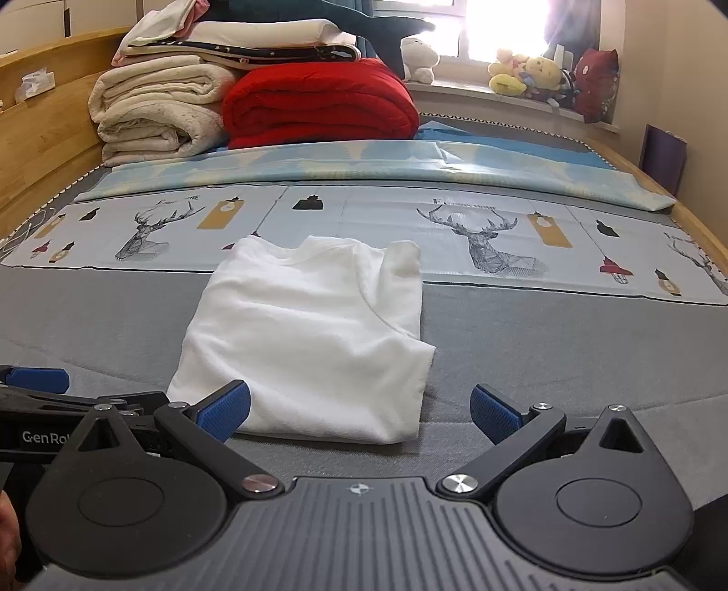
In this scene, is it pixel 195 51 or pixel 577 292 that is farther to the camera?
pixel 195 51

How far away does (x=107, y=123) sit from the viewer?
0.833 metres

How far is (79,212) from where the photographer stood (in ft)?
2.262

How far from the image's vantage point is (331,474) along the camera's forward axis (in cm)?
24.5

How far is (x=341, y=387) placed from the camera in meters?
0.275

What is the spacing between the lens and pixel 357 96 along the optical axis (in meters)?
0.791

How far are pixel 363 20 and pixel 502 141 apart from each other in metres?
0.623

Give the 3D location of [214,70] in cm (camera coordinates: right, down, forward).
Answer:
(-46.2, -72.8, 79.6)

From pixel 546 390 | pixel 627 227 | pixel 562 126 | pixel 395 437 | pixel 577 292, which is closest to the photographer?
pixel 395 437

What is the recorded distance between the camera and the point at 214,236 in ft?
1.754

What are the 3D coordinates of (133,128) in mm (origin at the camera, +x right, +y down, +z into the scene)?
(-793, -611, 862)

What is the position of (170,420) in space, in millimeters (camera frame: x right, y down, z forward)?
(-52, 31, 77)

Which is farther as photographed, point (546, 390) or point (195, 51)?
point (195, 51)

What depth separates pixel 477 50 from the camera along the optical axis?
1.644 metres

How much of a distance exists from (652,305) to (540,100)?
1.244m

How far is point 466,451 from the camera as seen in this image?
0.258 meters

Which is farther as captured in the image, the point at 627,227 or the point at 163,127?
the point at 163,127

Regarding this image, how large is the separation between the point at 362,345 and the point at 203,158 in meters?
0.886

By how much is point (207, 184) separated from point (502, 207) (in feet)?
2.189

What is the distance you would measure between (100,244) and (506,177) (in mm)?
909

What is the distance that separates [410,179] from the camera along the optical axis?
2.312ft

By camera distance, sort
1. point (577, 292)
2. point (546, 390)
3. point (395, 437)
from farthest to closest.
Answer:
1. point (577, 292)
2. point (546, 390)
3. point (395, 437)

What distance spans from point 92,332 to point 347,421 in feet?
1.249
